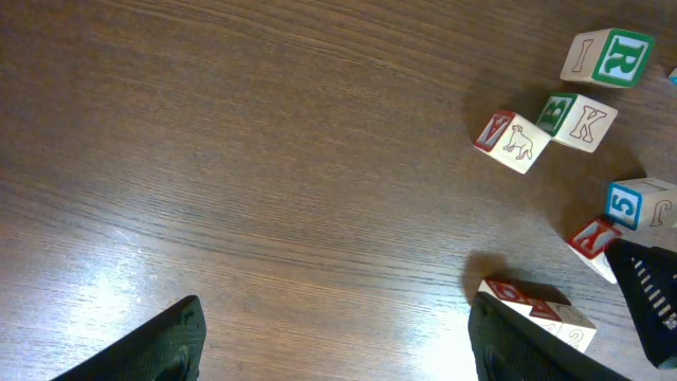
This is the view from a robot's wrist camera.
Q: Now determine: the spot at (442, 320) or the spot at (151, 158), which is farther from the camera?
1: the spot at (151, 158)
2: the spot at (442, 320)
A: 2
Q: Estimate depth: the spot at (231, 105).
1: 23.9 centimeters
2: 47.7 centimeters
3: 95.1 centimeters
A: 1
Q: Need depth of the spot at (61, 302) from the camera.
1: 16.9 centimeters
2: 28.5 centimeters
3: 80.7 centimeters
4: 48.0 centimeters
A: 2
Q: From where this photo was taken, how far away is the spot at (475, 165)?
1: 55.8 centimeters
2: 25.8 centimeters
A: 2
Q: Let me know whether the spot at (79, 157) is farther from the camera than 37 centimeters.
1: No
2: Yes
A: 1
